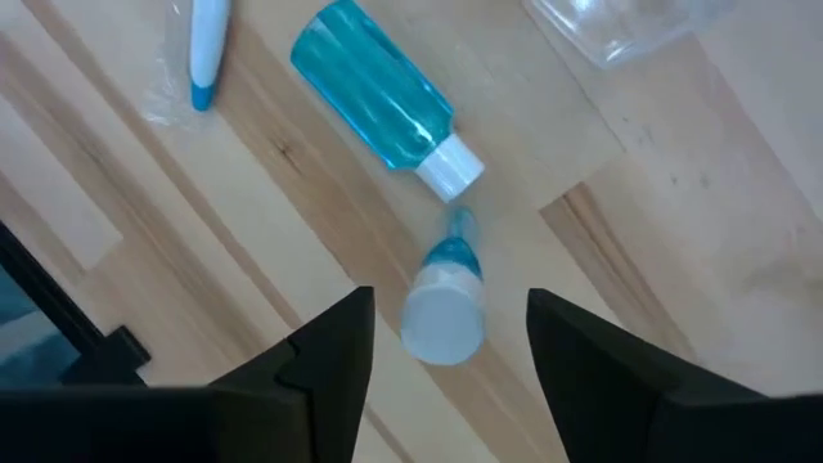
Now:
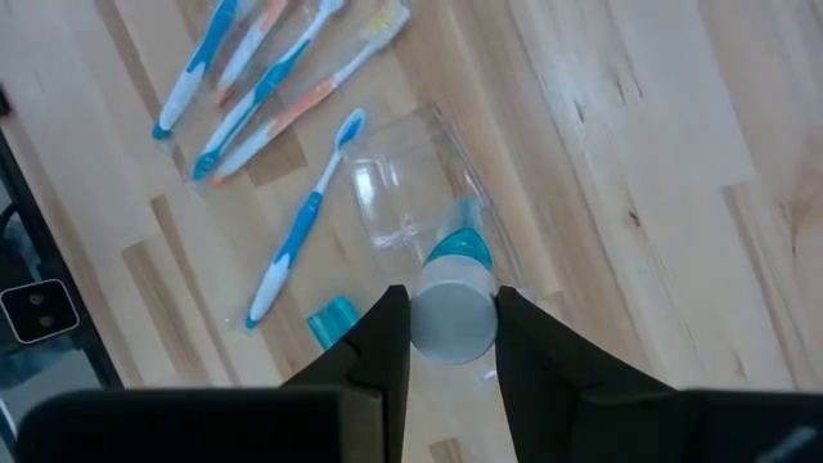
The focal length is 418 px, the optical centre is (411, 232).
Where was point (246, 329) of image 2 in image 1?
[196, 114]
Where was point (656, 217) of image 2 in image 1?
out of view
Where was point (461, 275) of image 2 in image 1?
moved
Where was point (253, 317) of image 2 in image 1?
[201, 81]
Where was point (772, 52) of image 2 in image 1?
out of view
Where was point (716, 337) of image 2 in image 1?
out of view
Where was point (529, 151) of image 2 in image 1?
out of view
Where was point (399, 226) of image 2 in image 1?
out of view
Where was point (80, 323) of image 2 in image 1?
out of view
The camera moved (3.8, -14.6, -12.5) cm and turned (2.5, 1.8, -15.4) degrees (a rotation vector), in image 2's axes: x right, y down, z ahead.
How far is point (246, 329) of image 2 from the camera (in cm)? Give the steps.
Same point in image 1: (196, 114)
Lens distortion: small
With the camera's turn undone = (196, 114) rotated by (-2.5, -1.8, 15.4) degrees = (219, 77)
Parallax in y = 77 − 329 = -252 px
Pixels from centre = 77 − 232 = -155 px
Depth = (focal length × move down − pixels from centre × move ahead) / parallax = (418 × (-14.6) − (-155) × (-12.5)) / (-252) = (-6102.8 − 1937.5) / (-252) = -8040.3 / (-252) = 31.9 cm
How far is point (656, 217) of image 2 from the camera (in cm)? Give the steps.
Same point in image 1: out of view, so can't triangulate
Depth by eye ≈ 26.2 cm
